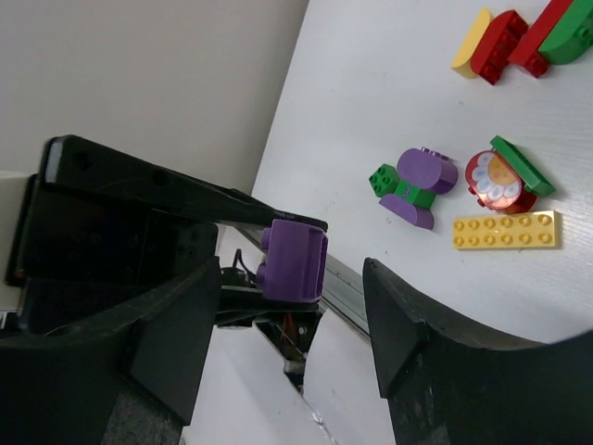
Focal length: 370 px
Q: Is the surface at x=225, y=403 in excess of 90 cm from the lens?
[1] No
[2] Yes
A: 1
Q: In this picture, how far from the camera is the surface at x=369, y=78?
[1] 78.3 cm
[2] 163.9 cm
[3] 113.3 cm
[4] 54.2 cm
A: 4
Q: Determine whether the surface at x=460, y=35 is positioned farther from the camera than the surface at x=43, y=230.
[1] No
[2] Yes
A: 2
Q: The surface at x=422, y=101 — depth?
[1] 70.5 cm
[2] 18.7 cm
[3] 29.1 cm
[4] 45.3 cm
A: 4
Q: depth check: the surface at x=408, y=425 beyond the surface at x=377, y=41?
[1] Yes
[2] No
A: 2
